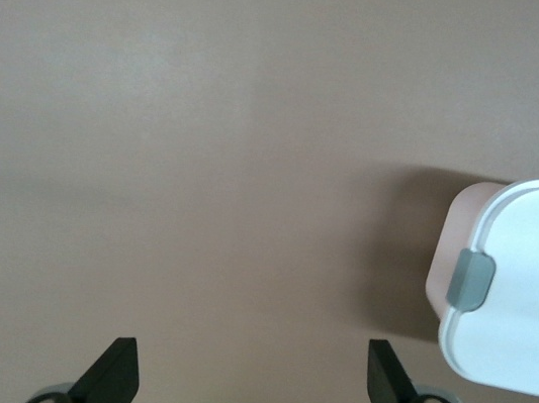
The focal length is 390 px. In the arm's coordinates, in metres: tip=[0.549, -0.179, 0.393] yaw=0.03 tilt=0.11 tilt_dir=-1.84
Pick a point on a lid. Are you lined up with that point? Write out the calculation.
Lid: at (520, 323)
Spot straight below the gripper: (279, 201)
Gap right in the picture ≈ 0.264 m
Gap up in the picture ≈ -0.114 m
Picture right, in the arm's axes = (cos(yaw), sin(yaw)) = (cos(0.03), sin(0.03)) = (1.000, 0.030)
Picture up, in the arm's axes = (-sin(yaw), cos(yaw)) = (-0.030, 1.000)
Move = gap right × picture right + gap up × picture up = 0.264 × (1.000, 0.030) + (-0.114) × (-0.030, 1.000) = (0.267, -0.106) m
Goal = tip + move = (0.549, -0.179) + (0.267, -0.106) = (0.816, -0.285) m
Length of the move = √(0.267² + (-0.106)²) = 0.287 m
Lined up (within 0.02 m)? 0.287 ≥ 0.02, so no
